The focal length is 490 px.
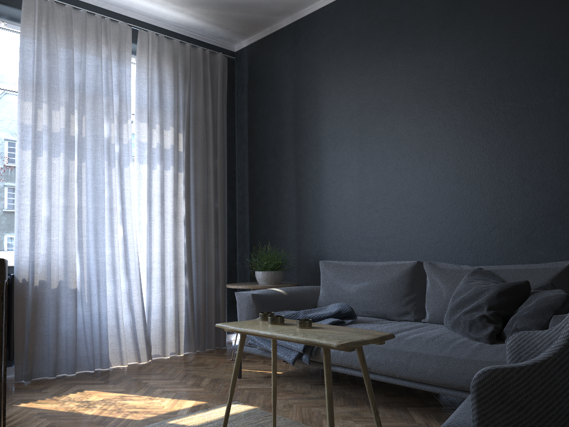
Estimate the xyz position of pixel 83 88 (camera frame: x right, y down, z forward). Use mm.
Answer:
(-1545, -1017, 3779)

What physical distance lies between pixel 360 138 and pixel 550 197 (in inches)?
58.3

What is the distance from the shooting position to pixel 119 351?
3831 mm

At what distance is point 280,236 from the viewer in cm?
450

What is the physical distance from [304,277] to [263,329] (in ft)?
7.44

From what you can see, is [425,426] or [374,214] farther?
[374,214]

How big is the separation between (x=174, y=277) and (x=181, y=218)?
0.52m

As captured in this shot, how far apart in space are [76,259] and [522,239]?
121 inches

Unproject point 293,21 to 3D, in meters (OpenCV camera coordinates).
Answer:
(0.08, -1.81, 4.46)

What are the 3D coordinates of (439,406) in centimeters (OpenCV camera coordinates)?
(85, 102, 271)

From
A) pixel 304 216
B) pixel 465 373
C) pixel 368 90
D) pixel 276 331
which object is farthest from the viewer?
pixel 304 216

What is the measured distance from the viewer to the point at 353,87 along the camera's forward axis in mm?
3926

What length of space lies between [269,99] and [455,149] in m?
2.02

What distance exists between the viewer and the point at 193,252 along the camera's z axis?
437cm

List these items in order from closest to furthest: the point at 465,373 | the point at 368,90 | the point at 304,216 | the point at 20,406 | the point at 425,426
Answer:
the point at 465,373 < the point at 425,426 < the point at 20,406 < the point at 368,90 < the point at 304,216

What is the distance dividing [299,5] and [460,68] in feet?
5.55

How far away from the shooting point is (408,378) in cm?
238

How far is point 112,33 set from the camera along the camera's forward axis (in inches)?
158

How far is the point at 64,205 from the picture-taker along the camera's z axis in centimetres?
367

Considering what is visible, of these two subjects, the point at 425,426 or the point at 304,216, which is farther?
the point at 304,216

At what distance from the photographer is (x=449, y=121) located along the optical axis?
3.30 m

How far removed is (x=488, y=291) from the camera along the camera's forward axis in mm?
2372

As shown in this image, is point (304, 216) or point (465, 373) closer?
point (465, 373)
